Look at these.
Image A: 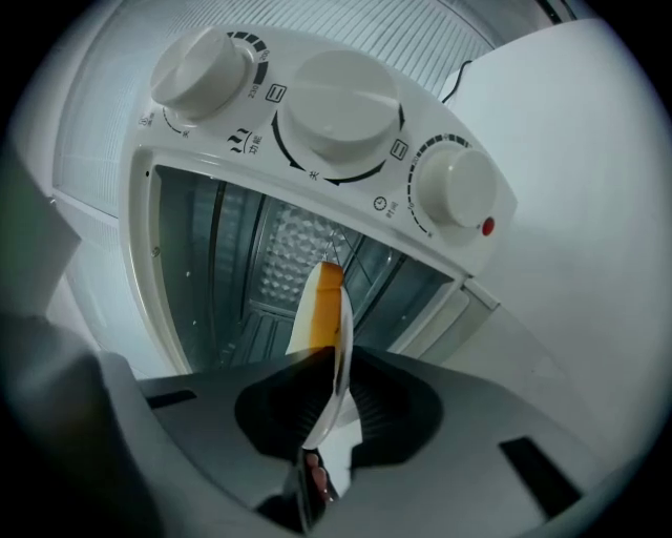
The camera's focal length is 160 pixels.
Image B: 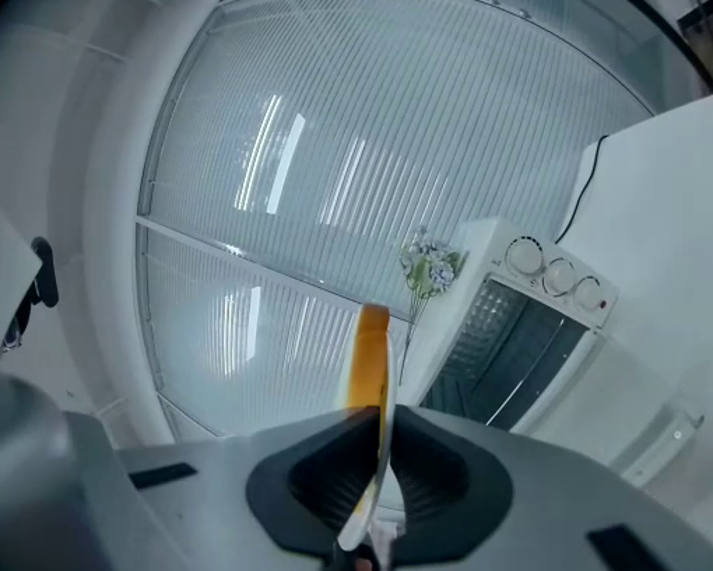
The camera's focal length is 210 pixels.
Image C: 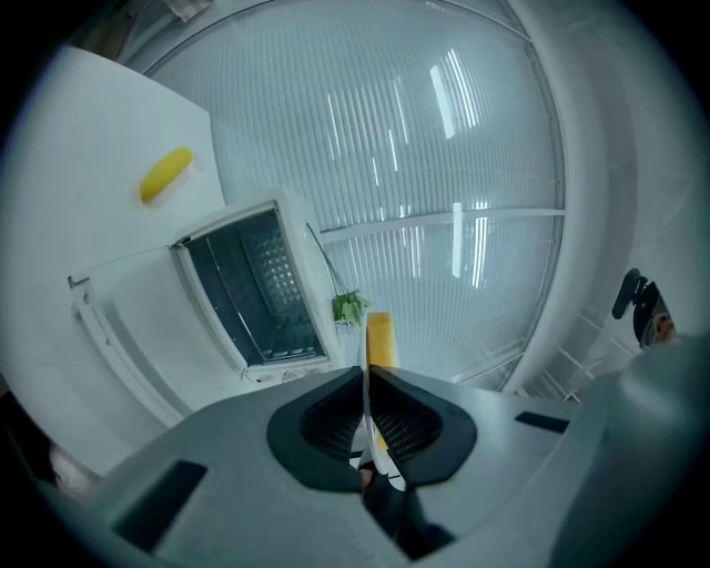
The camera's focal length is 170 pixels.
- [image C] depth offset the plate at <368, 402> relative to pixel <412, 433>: 3.4 centimetres
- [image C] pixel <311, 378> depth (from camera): 8.4 centimetres
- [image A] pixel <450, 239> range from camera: 8.0 centimetres
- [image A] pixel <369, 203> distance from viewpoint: 6.6 centimetres
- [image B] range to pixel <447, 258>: 32.8 centimetres
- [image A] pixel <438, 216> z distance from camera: 6.6 centimetres
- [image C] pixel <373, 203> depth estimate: 49.7 centimetres
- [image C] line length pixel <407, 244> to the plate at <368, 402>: 54.3 centimetres
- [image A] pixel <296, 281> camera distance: 35.6 centimetres
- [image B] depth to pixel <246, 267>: 67.1 centimetres
